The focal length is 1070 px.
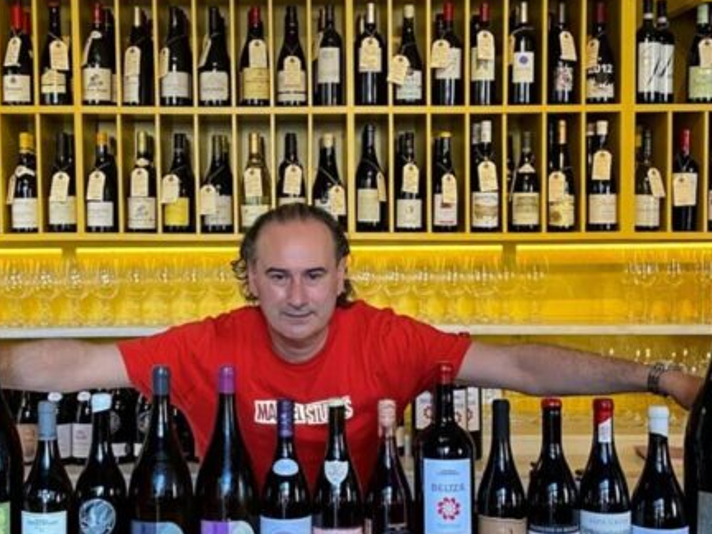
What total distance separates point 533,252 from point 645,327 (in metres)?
0.35

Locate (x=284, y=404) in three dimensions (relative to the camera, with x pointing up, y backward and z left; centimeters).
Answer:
(-14, -110, 7)

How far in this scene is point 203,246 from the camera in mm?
2734

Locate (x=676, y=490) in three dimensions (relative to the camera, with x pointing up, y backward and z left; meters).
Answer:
(-0.23, -1.14, -0.33)

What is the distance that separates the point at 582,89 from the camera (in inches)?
105

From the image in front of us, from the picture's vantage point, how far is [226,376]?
112 centimetres

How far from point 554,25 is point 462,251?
2.02 feet

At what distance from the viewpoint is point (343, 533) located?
105cm

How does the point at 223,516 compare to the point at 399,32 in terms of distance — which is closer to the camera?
the point at 223,516

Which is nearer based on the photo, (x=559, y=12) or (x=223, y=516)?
(x=223, y=516)

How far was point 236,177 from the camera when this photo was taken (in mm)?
2641

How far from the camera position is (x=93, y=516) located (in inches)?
41.7

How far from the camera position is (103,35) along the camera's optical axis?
8.68ft

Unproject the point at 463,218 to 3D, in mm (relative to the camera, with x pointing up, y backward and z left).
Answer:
(123, -2722, -271)

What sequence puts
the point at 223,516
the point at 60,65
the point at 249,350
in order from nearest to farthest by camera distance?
1. the point at 223,516
2. the point at 249,350
3. the point at 60,65

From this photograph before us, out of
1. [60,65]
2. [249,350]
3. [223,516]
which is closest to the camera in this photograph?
[223,516]

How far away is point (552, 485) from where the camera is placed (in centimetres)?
113

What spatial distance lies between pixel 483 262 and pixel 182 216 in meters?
0.78

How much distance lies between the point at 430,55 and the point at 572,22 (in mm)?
386

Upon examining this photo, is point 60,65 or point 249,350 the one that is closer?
point 249,350

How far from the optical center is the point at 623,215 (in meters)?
2.66

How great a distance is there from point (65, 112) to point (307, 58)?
2.00 feet

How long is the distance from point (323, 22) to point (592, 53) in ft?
2.18
